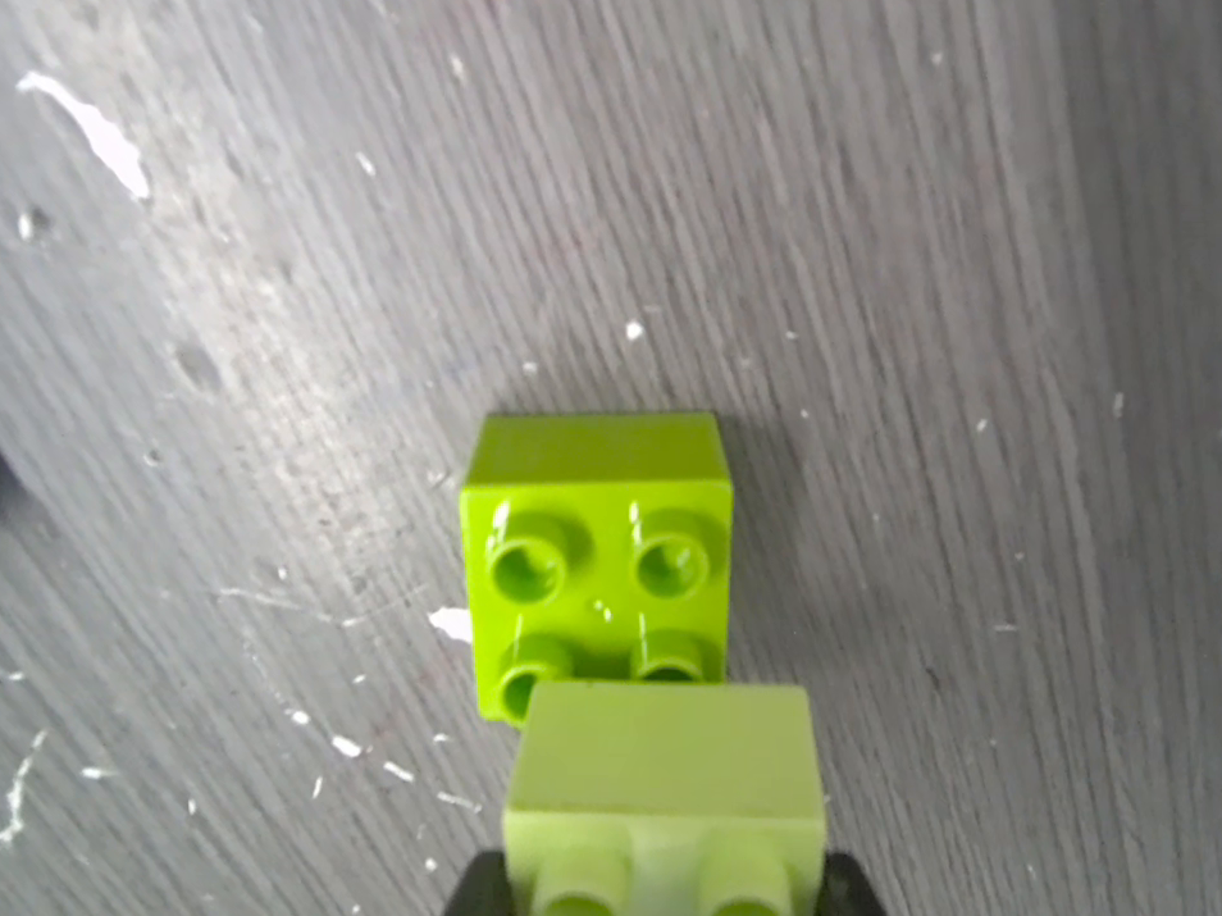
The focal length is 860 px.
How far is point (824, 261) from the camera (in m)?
0.110
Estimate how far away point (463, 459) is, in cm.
11.7
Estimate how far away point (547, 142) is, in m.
0.102
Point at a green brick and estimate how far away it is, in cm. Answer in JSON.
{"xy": [668, 796], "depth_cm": 8.5}
